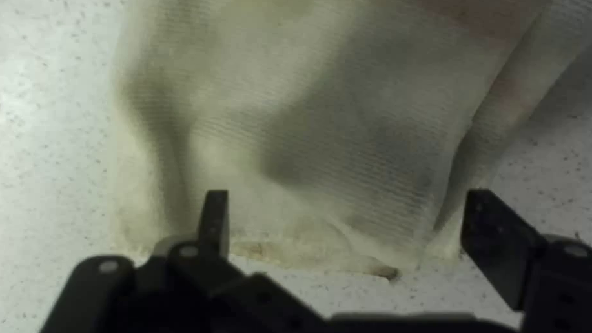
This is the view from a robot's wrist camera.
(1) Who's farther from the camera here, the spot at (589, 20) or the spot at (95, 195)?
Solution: My answer is the spot at (95, 195).
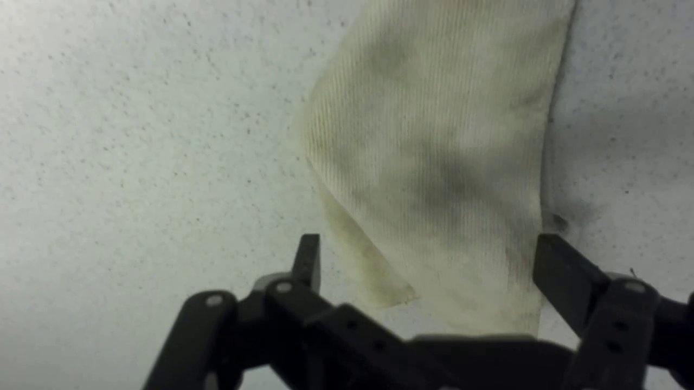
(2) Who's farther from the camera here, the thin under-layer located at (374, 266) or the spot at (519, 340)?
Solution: My answer is the thin under-layer located at (374, 266).
